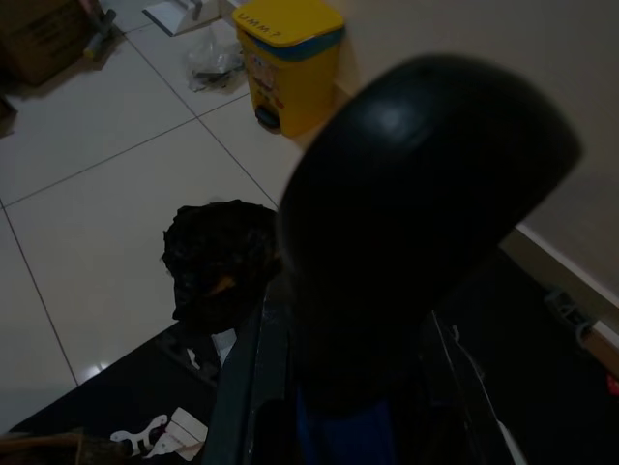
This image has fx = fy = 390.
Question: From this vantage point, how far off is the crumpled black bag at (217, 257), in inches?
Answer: 29.6 inches

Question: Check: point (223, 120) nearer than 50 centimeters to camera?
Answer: nope

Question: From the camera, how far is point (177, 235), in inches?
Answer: 30.6 inches

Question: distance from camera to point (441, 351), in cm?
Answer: 7.2 centimeters

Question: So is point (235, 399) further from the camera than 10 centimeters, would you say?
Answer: nope

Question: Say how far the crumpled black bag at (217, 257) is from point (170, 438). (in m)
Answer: 0.323 meters

